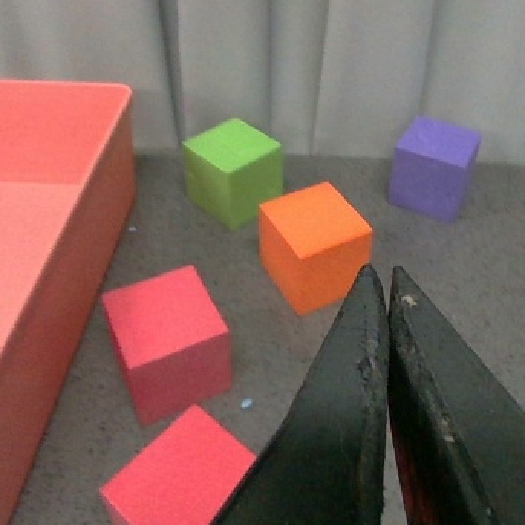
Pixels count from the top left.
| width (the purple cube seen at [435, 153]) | 65 mm |
